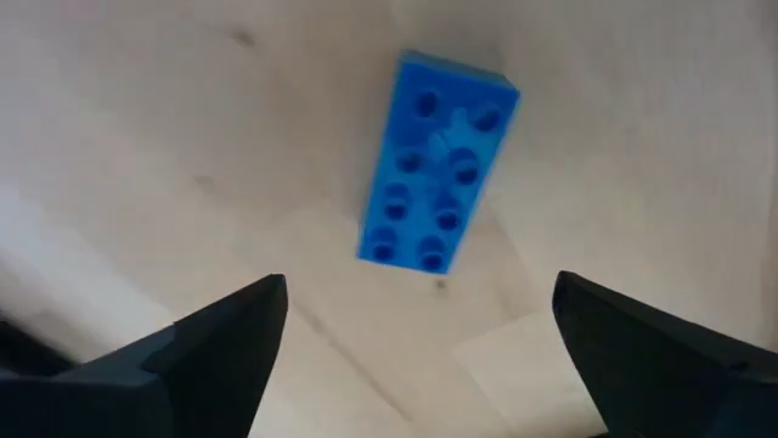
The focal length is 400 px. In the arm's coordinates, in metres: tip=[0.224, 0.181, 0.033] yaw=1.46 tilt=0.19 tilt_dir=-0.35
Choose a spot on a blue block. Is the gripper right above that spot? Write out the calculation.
Blue block: pixel (438, 158)
Spot straight below the gripper: (425, 233)
Offset right in the image ~ 0.003 m
Offset up in the image ~ 0.028 m
Image right, in the arm's axes = (cos(yaw), sin(yaw)) = (cos(1.46), sin(1.46)) = (0.111, 0.994)
Image up, in the arm's axes = (-sin(yaw), cos(yaw)) = (-0.994, 0.111)
Move = offset right * image right + offset up * image up = 0.003 * (0.111, 0.994) + 0.028 * (-0.994, 0.111) = (-0.027, 0.006) m
Goal = tip + move = (0.224, 0.181) + (-0.027, 0.006) = (0.197, 0.187) m
Distance to move = sqrt((-0.027)**2 + 0.006**2) = 0.028 m
Lined up (within 0.02 m)? 0.028 >= 0.02, so no
